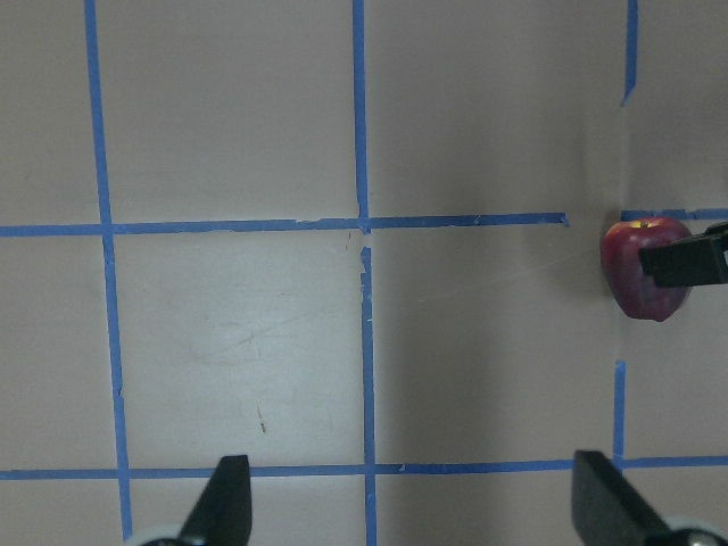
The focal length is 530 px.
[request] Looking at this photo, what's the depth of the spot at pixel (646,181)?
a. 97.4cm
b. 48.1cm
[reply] b. 48.1cm
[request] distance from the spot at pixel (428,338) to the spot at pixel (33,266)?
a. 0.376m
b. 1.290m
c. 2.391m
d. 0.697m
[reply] a. 0.376m
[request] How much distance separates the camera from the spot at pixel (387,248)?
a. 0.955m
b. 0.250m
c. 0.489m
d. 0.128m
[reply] c. 0.489m
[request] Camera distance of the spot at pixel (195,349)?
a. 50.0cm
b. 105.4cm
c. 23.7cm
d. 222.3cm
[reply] a. 50.0cm
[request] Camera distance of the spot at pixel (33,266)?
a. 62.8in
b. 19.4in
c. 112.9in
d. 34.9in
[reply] b. 19.4in
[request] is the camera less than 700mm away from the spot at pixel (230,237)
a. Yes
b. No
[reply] a. Yes
